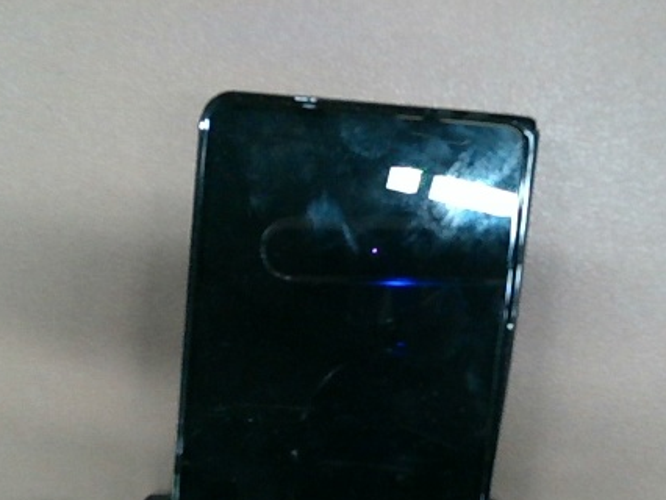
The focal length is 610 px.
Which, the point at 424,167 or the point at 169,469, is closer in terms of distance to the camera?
the point at 424,167

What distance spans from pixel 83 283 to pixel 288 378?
5.9 cm

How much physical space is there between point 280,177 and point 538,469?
9.0 centimetres

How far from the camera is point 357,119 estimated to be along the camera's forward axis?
12.5 centimetres

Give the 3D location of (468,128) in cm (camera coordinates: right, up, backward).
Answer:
(2.7, 2.4, -12.2)

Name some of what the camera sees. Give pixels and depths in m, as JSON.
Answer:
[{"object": "long phone", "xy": [354, 375], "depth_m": 0.127}]

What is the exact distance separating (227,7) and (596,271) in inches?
4.05

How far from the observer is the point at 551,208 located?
0.14 meters

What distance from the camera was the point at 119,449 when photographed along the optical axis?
0.497 ft

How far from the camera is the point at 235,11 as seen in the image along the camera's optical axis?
0.467 ft

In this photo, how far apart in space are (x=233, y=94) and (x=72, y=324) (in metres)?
0.07

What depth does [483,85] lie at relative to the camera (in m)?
0.14

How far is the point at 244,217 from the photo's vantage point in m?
0.13

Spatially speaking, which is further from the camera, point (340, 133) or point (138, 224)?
point (138, 224)

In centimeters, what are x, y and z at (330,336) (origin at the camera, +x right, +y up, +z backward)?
(0.0, -1.8, -12.8)

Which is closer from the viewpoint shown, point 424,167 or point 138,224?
point 424,167

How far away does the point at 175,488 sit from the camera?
0.439ft

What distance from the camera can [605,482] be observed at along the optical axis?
5.34 inches
